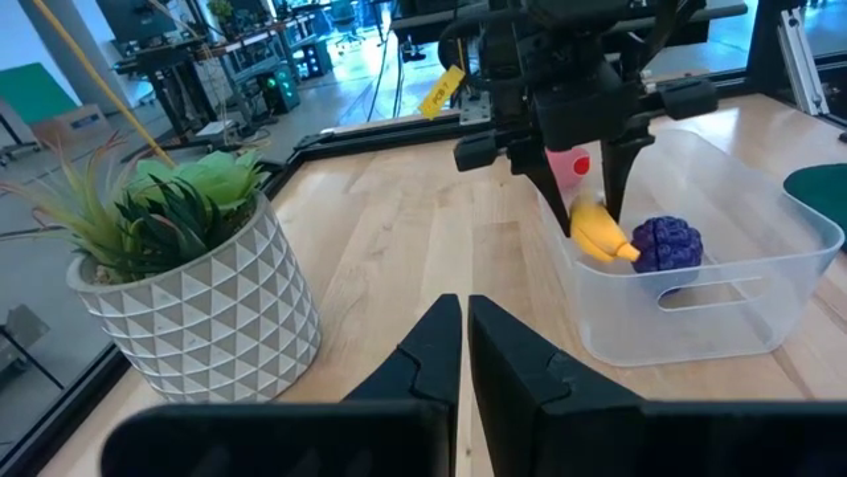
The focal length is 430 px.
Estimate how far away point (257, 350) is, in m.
0.297
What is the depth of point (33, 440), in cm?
31.3
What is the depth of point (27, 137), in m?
4.609
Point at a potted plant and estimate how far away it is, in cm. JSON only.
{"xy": [187, 280], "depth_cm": 25.3}
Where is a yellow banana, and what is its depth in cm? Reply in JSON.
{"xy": [598, 236], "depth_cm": 32.3}
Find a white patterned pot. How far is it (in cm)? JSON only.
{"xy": [209, 325], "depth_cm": 27.1}
